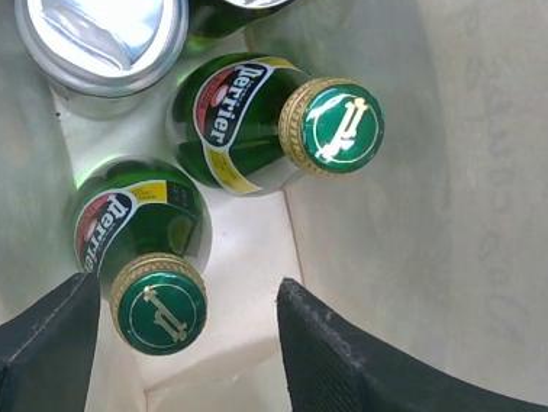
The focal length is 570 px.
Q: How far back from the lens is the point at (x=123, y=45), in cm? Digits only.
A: 17.7
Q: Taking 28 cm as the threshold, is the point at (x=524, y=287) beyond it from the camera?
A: Nope
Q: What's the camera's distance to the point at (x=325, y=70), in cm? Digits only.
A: 26.8
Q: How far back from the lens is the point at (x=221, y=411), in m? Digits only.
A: 0.296
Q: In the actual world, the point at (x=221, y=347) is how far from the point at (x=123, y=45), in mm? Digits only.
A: 226
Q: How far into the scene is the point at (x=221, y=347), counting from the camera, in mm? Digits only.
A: 354
